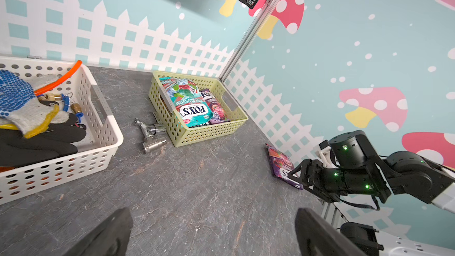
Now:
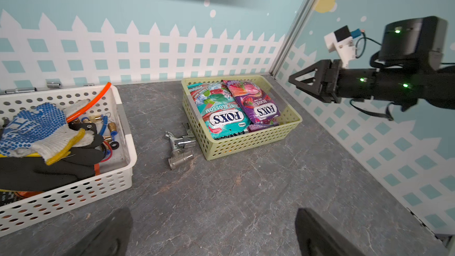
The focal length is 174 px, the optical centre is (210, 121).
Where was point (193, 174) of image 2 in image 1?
[164, 158]
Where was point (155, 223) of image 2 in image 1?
[135, 200]
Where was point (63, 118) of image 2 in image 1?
[31, 90]
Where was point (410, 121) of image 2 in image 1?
[309, 125]
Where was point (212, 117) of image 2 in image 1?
[182, 109]
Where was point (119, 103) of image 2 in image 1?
[94, 84]
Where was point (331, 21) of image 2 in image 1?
[268, 47]
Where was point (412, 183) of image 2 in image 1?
hidden
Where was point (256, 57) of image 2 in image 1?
[210, 63]
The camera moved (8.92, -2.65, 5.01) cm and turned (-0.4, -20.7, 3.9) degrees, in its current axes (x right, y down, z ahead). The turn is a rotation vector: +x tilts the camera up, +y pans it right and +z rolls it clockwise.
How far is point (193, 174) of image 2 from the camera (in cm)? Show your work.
Match in image 1: (164, 158)
Lens distortion: small
Without the rotation = (164, 158) rotated by (0.4, 20.7, -3.9) degrees = (230, 157)
Disparity in x = 230 − 193 = 37 px
Pixels from centre = 230 − 210 = 20 px
Depth = (focal length × move right − pixels from centre × move ahead) ÷ disparity = (174 × 8.92 − 20 × 5.01) ÷ 37 = (1552.08 − 100.2) ÷ 37 = 1451.88 ÷ 37 = 39.2 cm
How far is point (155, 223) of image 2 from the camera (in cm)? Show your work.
Match in image 1: (135, 200)
Lens distortion: small, but non-square pixels can throw off triangulation
Estimated depth ≈ 30.7 cm
